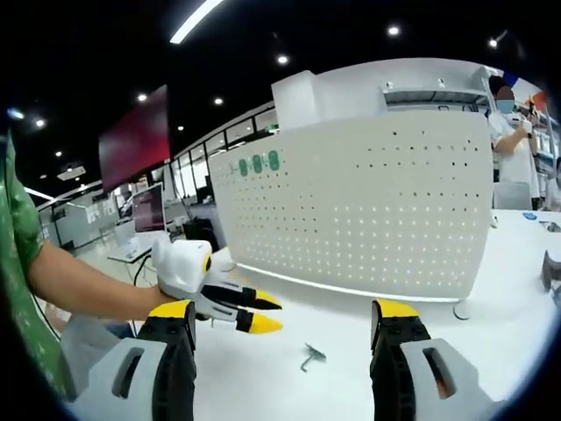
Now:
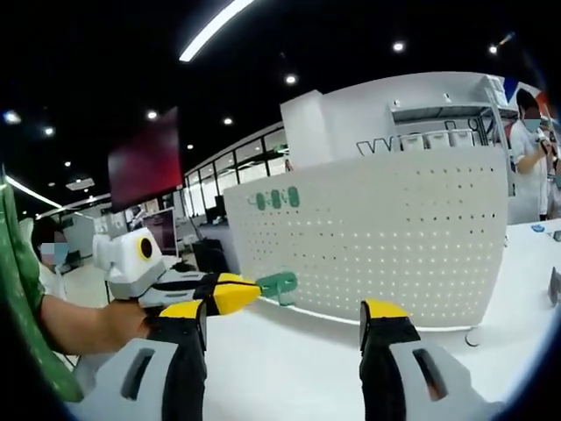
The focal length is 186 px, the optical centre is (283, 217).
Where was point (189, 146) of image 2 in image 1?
[180, 128]
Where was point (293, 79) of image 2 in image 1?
[284, 59]
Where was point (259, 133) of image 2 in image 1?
[250, 113]
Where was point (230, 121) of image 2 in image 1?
[221, 101]
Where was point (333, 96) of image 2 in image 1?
[325, 76]
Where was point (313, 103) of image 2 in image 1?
[304, 83]
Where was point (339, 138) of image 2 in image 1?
[330, 117]
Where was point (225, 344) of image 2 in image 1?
hidden
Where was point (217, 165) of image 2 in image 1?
[208, 146]
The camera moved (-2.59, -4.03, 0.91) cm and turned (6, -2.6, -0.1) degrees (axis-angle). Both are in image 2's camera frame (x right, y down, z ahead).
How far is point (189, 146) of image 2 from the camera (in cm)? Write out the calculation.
Match in image 1: (180, 128)
Lens distortion: too large to triangulate
Depth by eye ≈ 433.2 cm
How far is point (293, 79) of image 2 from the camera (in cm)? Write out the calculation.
Match in image 1: (284, 59)
Lens distortion: too large to triangulate
Depth by eye ≈ 207.1 cm
